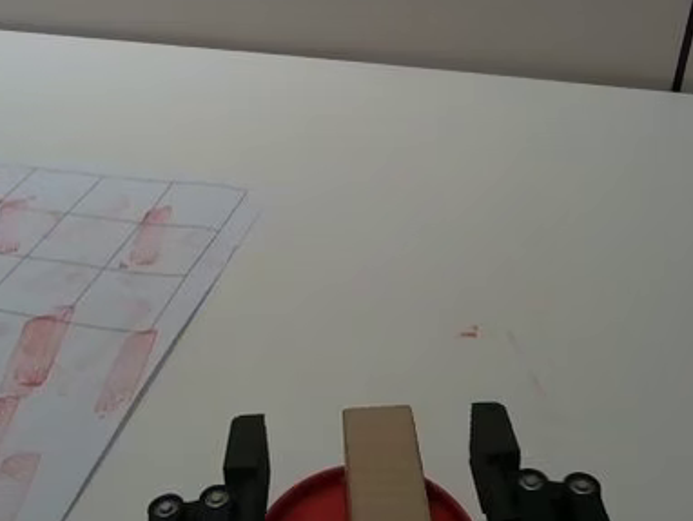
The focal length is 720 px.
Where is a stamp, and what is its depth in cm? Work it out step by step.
Position in the image: (389, 500)
Endpoints: (348, 498), (425, 489)
Apparent size = √((425 - 348)² + (498 - 489)²) = 78 px
Physical size ≈ 1.6 cm
Depth = focal length × physical size / apparent size = 720 × 1.6 / 78 = 14.8 cm
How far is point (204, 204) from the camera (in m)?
0.330
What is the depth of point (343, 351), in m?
0.257
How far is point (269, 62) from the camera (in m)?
0.437
